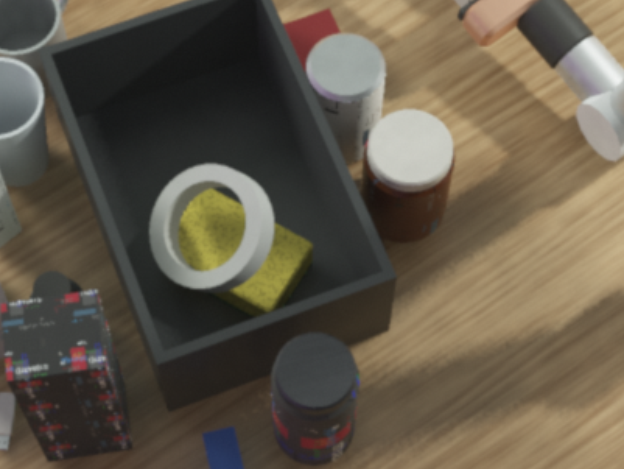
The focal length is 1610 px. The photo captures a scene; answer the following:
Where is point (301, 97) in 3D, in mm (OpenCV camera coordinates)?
(-9, -115, 1350)

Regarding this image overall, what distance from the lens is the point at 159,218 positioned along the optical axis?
52.74 inches

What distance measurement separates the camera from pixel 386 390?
135.5cm

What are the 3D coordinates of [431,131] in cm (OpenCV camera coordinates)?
(9.8, -8.4, 132.4)

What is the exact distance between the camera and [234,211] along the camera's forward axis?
1375mm

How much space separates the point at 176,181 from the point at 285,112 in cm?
15.6

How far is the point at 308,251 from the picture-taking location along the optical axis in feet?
4.47

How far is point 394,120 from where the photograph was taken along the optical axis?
132.8 cm

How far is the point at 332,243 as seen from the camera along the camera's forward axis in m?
1.41

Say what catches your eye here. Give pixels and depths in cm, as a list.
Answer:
- sponge [223,236]: 136.5 cm

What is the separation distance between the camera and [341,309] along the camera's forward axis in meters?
1.28

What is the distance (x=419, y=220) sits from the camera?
1365mm
